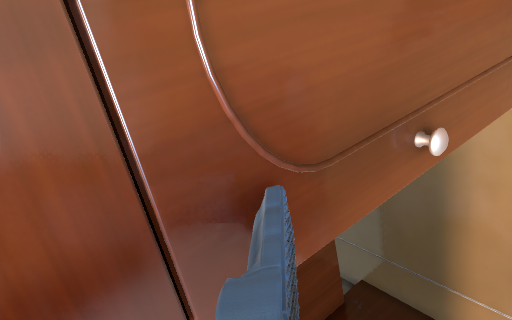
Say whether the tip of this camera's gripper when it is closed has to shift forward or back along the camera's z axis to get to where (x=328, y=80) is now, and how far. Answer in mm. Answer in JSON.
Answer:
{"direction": "forward", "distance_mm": 31}

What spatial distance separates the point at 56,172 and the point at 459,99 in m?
0.345

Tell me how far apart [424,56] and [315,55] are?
0.126 metres

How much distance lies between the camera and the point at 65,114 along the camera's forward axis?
5.73 inches

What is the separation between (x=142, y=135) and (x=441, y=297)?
902 millimetres

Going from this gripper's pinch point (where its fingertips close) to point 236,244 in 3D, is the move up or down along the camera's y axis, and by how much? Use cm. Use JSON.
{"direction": "down", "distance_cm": 2.1}

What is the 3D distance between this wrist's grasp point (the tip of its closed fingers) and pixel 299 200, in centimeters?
3.7

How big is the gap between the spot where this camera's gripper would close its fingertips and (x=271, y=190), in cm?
2.0

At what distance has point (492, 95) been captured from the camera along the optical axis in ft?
1.254

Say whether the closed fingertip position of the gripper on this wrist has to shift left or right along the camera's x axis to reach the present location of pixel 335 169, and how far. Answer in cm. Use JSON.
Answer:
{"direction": "right", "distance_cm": 3.7}

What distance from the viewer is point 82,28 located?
148 mm

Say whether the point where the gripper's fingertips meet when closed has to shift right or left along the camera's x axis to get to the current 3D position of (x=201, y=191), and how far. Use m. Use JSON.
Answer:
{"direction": "left", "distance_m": 0.049}

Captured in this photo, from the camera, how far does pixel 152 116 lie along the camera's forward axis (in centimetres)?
16.7

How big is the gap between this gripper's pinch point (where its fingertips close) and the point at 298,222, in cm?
4.2

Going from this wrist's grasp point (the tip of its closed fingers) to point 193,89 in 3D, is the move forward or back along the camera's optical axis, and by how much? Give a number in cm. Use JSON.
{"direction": "back", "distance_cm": 2.4}

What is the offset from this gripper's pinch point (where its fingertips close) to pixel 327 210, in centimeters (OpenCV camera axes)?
(3.2, 0.7, 5.4)

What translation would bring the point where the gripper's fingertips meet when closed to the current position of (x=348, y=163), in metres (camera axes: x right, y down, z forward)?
(0.049, -0.027, 0.058)

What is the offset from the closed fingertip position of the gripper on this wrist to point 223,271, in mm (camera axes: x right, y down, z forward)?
(-38, 37, 8)

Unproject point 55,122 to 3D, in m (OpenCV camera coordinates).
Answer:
(-0.082, -0.015, 0.144)

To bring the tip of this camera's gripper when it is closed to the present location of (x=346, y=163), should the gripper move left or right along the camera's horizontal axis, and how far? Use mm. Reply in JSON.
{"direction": "right", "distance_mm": 47}
